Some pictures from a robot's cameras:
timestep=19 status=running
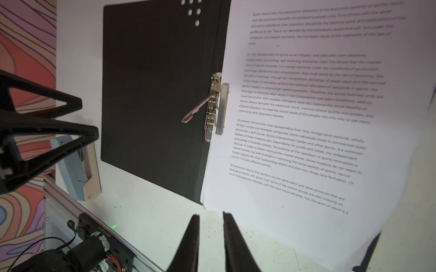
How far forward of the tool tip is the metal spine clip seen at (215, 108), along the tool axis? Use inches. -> About 6.4 inches.
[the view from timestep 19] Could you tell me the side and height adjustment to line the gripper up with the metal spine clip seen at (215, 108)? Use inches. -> Right 0.5 inches, then up 0.7 inches.
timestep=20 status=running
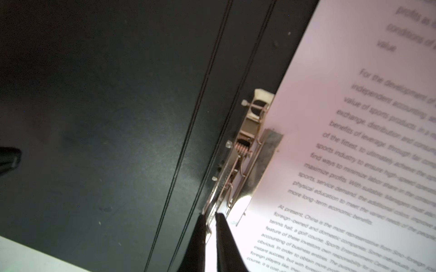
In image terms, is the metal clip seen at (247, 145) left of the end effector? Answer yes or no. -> No.
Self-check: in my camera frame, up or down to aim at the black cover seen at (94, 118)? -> Up.
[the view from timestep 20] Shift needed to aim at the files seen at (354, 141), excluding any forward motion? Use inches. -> Right 3.3 inches, then up 1.8 inches.
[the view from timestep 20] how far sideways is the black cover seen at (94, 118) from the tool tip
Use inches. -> Left 3.0 inches.
